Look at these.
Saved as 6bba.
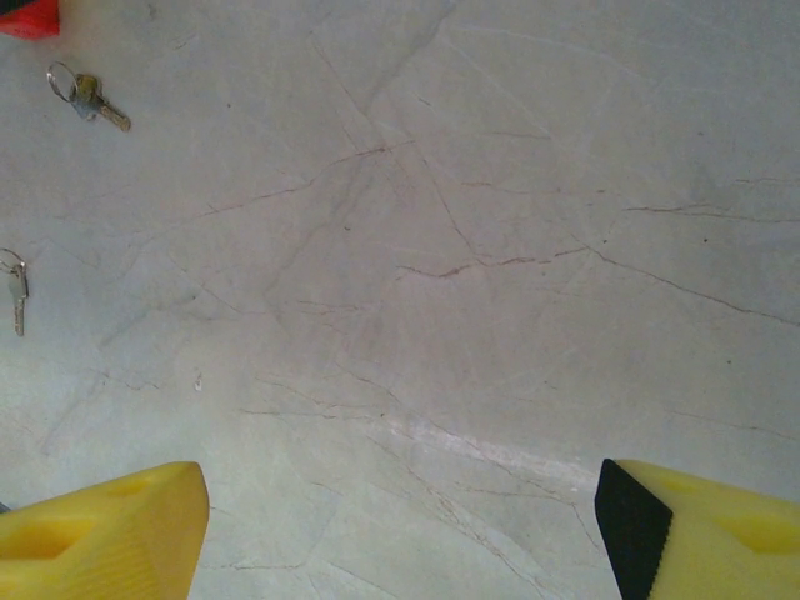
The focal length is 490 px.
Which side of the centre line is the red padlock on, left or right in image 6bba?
Left.

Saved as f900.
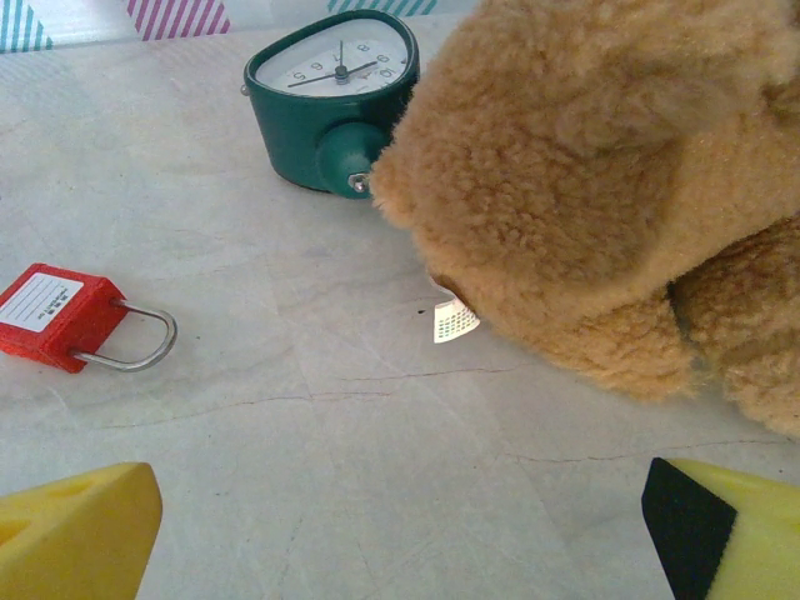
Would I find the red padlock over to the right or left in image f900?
Left.

